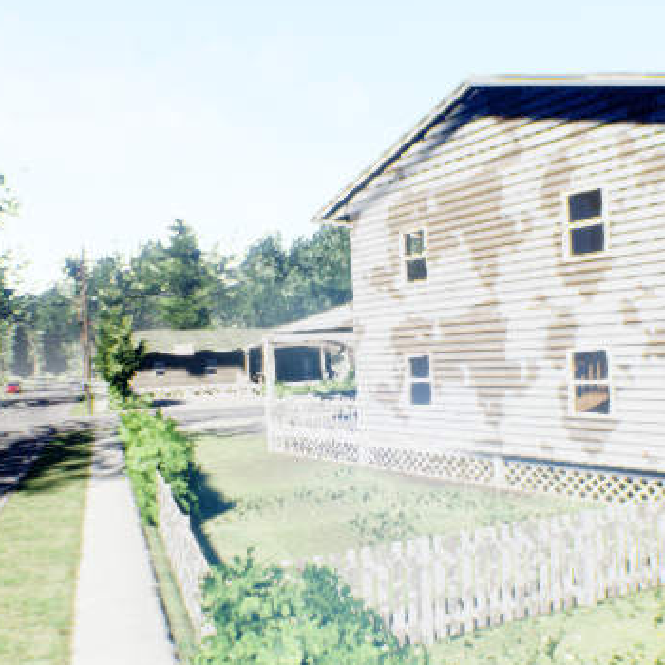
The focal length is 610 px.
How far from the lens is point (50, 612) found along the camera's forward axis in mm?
8303

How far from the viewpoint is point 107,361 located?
44059mm

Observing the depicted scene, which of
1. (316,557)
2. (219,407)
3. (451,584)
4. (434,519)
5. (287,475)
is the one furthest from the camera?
(219,407)

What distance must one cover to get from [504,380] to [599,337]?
262 centimetres

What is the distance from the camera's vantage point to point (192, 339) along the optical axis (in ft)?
204

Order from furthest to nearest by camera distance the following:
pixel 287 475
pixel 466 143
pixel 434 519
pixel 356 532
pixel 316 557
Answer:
pixel 287 475, pixel 466 143, pixel 434 519, pixel 356 532, pixel 316 557

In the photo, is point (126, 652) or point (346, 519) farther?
point (346, 519)

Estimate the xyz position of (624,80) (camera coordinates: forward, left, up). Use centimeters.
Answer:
(1242, -584, 498)

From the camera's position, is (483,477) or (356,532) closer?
(356,532)

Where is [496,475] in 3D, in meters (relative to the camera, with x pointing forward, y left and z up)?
(15.20, -4.20, -3.68)

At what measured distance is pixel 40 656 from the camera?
703 centimetres

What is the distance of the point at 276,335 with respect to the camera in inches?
916

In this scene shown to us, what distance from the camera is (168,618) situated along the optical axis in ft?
26.1

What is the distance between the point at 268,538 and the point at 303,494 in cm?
366

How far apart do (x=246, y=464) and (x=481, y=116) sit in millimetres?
12690

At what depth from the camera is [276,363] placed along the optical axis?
63.0m

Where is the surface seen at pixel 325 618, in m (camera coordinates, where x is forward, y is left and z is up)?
(4.37, 0.04, -2.12)

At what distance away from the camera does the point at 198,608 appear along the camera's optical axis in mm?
7276

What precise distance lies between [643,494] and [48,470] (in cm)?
1779

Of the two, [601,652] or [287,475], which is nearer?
[601,652]

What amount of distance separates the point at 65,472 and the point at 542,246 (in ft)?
52.3

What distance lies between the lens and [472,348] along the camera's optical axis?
15.8 metres

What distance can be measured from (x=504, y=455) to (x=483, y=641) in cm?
840
